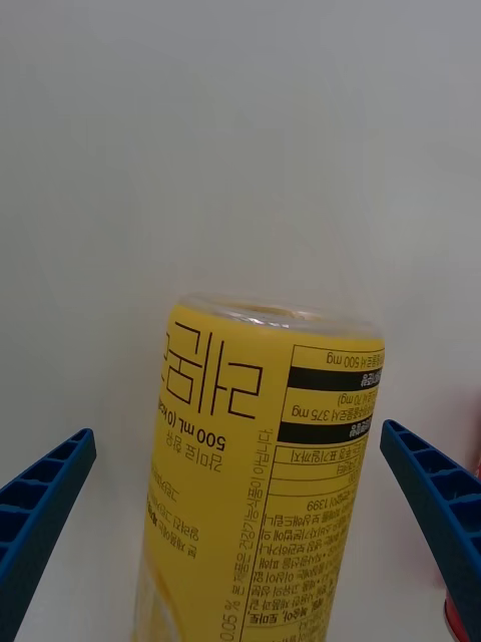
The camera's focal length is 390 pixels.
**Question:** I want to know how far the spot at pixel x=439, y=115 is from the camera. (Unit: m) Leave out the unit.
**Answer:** 0.149

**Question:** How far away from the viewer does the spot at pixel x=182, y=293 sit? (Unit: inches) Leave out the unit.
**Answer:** 5.7

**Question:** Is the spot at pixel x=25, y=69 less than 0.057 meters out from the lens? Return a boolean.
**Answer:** False

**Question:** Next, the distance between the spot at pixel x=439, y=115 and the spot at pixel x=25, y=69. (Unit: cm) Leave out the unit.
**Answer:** 14.8

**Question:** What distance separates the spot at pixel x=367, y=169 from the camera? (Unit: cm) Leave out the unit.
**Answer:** 14.8

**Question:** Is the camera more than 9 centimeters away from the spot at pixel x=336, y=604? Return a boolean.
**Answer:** True

